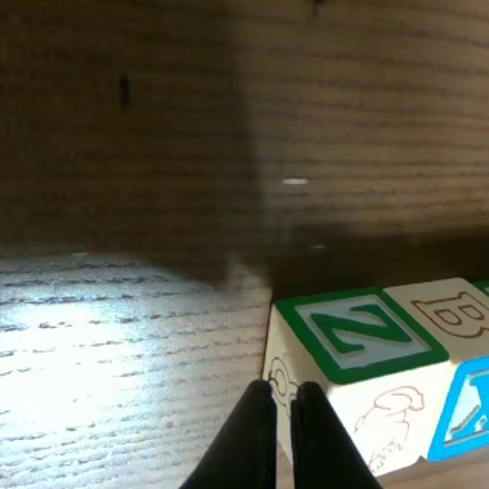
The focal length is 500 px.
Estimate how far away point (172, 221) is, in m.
0.097
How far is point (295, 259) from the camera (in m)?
0.113
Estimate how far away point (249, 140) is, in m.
0.097
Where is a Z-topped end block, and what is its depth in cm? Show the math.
Position in the image: (350, 344)
Opposite edges: (266, 360), (444, 395)
Apparent size = sqrt((444 - 266)**2 + (395 - 360)**2) = 181 px
Actual size ~ 4.0 cm
Distance = focal length * actual size / apparent size = 500 * 4.0 / 181 = 11.0 cm
